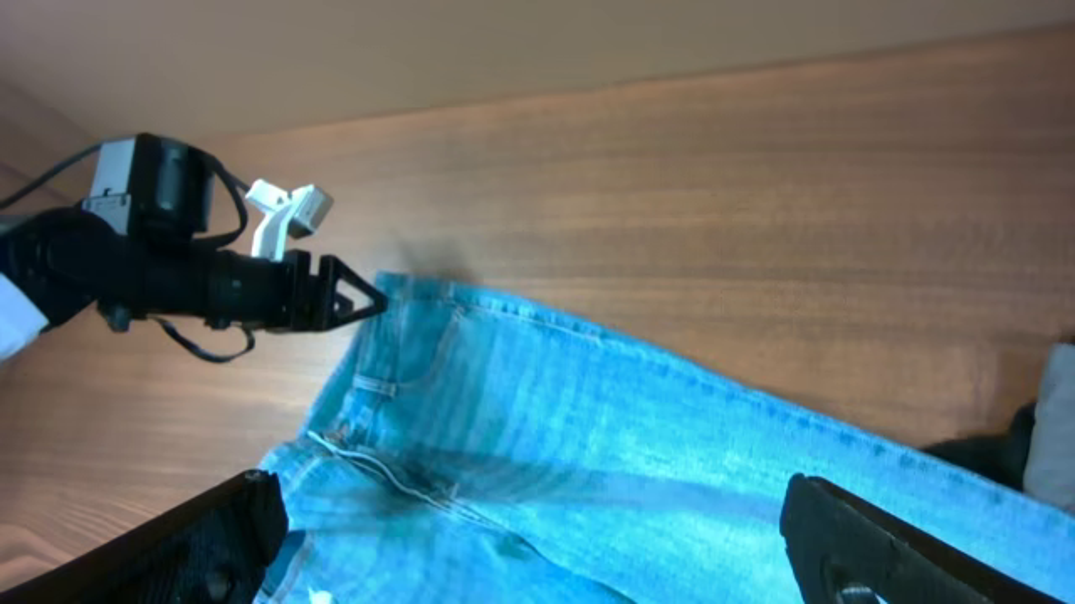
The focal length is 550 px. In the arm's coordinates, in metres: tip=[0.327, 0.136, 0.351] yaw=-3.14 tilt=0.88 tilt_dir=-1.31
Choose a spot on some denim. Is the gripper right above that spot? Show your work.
Denim: at (524, 462)
Where the gripper would land: (673, 530)
Offset right in the image ≈ -0.121 m
Offset up in the image ≈ 0.054 m
Image right, in the arm's axes = (cos(yaw), sin(yaw)) = (cos(-3.14), sin(-3.14)) = (-1.000, -0.002)
Image up, in the arm's axes = (-sin(yaw), cos(yaw)) = (0.002, -1.000)
Move = offset right × image right + offset up × image up = -0.121 × (-1.000, -0.002) + 0.054 × (0.002, -1.000) = (0.121, -0.054) m
New position = tip + move = (0.327, 0.136) + (0.121, -0.054) = (0.448, 0.082) m
Length of the move = √(0.121² + (-0.054)²) = 0.133 m
Lined up (within 0.02 m)? 0.133 ≥ 0.02, so no
